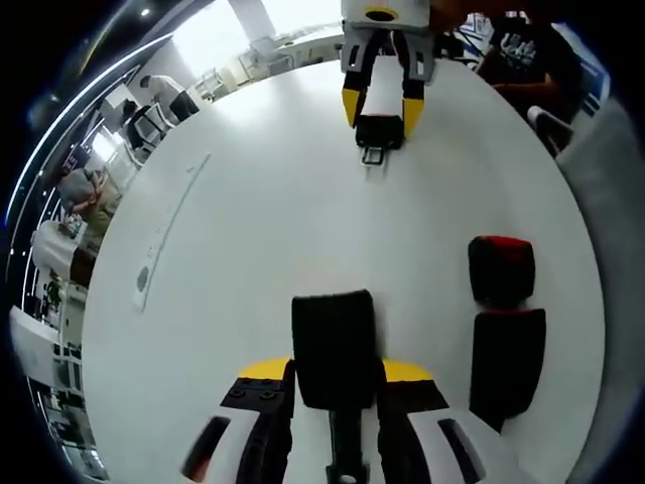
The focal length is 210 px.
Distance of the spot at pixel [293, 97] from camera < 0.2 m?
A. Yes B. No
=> B
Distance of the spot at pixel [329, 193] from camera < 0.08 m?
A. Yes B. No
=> B
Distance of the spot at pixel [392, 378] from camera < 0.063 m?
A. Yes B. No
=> B
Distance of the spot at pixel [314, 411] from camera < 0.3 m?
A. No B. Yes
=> B
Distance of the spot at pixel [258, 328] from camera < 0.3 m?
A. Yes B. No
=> A
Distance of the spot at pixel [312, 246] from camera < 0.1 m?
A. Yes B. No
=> B
